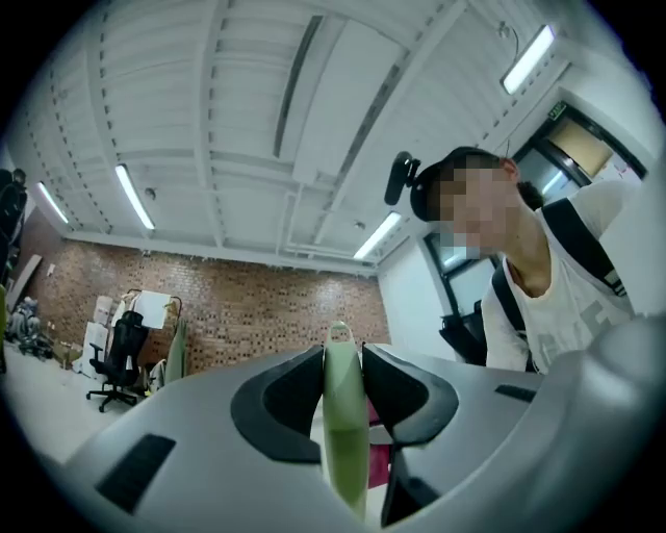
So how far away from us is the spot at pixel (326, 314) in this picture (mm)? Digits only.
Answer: 2844
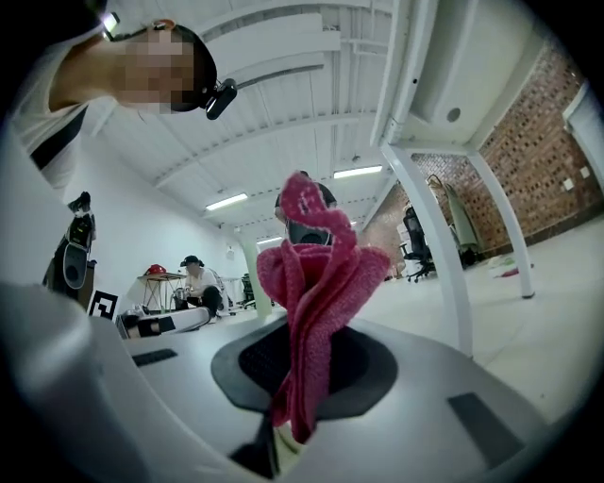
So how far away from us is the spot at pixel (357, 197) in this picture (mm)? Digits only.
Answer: 4752
